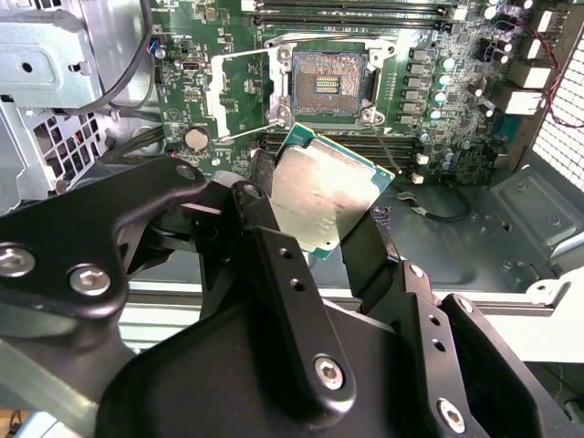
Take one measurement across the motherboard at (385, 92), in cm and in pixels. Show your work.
Real span ≈ 30.3 cm
Endpoints: (158, 92), (543, 92)
Span in the image = 543 - 158 = 385 px
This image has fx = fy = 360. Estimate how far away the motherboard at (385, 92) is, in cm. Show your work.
Distance = focal length * real span / span in the image = 360 * 30.3 / 385 = 28.3 cm
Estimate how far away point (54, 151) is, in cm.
26.9
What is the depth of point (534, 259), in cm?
23.5
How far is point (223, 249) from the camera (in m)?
0.109
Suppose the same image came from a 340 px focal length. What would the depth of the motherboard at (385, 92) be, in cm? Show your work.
Distance = focal length * real span / span in the image = 340 * 30.3 / 385 = 26.8 cm
